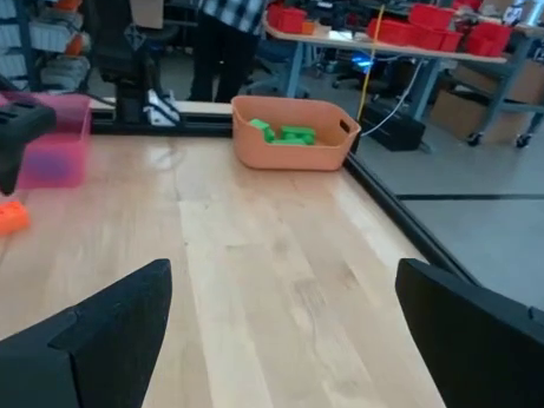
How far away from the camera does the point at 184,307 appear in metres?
0.36

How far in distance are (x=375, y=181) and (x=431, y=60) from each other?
8.923 ft

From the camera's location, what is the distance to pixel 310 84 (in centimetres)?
393.4

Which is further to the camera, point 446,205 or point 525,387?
point 446,205

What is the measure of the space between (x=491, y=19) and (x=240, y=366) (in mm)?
3263

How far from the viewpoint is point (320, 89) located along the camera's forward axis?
3815 mm

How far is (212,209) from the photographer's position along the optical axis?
500 mm

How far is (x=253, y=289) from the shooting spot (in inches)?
15.46

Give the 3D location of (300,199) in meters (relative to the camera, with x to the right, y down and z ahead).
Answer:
(0.040, -0.006, 0.557)

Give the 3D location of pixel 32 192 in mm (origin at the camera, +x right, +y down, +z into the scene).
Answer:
(-305, -14, 463)

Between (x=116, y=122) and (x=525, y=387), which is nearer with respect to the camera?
(x=525, y=387)

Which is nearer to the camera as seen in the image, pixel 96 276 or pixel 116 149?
pixel 96 276

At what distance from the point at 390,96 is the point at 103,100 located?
3453 millimetres

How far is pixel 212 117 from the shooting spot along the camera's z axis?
2.370ft

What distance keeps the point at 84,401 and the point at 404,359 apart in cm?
35.0

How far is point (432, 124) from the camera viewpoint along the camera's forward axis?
3.63 meters

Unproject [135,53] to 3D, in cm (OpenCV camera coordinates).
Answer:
(-21.4, -23.5, 58.2)

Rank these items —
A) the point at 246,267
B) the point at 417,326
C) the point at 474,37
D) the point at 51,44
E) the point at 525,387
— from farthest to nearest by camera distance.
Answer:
the point at 474,37 → the point at 51,44 → the point at 246,267 → the point at 417,326 → the point at 525,387

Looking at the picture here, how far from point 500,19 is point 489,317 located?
3.52m

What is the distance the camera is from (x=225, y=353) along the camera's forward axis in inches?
12.78

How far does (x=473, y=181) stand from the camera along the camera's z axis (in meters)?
2.76

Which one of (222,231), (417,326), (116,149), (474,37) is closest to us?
(417,326)

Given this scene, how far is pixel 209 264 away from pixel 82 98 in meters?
0.36
